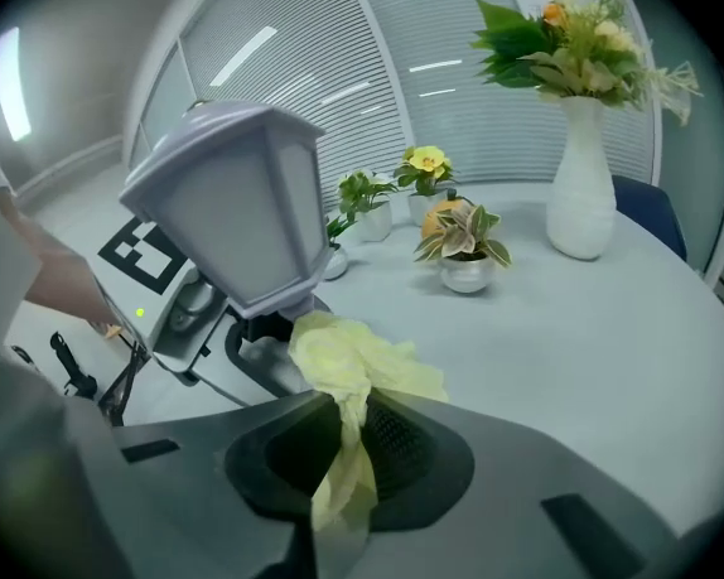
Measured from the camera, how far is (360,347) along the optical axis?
0.106m

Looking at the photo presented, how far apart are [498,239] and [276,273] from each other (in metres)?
0.340

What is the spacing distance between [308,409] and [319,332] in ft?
0.140

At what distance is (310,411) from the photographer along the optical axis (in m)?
0.072

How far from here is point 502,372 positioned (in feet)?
0.395

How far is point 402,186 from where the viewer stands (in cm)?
34.7

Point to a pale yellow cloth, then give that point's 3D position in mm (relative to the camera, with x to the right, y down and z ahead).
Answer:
[348,370], at (-7, 44, 99)

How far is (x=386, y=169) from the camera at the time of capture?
0.727 m

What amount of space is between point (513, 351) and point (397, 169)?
1.149ft

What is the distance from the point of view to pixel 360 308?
229 mm

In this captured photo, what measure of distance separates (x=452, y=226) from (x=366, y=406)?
16.6cm

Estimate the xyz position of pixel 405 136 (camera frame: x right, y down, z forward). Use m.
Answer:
(0.173, -0.588, 0.616)

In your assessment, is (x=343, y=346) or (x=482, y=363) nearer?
(x=343, y=346)

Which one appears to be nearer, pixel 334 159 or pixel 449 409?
pixel 449 409

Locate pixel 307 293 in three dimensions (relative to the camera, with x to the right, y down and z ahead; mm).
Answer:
(-22, 1, 74)

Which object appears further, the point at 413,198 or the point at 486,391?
the point at 413,198

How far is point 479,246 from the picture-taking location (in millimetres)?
163

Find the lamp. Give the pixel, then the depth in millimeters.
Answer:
(239,206), 46 millimeters

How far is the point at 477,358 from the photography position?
0.137 m
